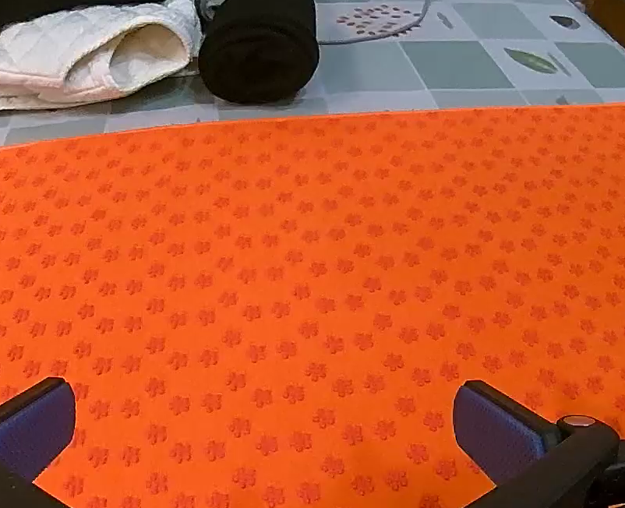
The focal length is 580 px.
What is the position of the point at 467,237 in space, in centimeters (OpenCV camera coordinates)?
(10.8, -1.1, 40.0)

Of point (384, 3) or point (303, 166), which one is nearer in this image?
point (303, 166)

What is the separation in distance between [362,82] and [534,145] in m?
0.17

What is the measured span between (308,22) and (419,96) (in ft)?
0.41

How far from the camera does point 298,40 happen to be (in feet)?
1.51

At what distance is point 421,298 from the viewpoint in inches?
14.32

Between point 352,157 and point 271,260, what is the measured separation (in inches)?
4.86

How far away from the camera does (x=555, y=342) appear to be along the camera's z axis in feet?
1.12

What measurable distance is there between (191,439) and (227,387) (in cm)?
3.7

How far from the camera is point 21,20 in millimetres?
494

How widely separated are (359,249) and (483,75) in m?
0.28

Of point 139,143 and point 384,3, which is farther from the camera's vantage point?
point 384,3

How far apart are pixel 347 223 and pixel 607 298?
0.626 feet

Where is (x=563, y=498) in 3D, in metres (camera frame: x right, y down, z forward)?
(0.036, 0.034, 0.073)

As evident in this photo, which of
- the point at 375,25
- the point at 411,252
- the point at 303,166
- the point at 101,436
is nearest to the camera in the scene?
the point at 101,436

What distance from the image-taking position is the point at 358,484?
0.28 metres

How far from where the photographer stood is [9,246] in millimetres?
379

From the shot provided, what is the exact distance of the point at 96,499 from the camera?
26.7cm

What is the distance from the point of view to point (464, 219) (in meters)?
0.41

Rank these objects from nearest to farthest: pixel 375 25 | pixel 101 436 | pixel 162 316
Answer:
pixel 101 436 → pixel 162 316 → pixel 375 25

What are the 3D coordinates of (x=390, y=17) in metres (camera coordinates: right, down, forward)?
(0.094, -0.272, 0.636)

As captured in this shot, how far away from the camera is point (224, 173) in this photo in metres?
0.44

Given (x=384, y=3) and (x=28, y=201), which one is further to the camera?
(x=384, y=3)
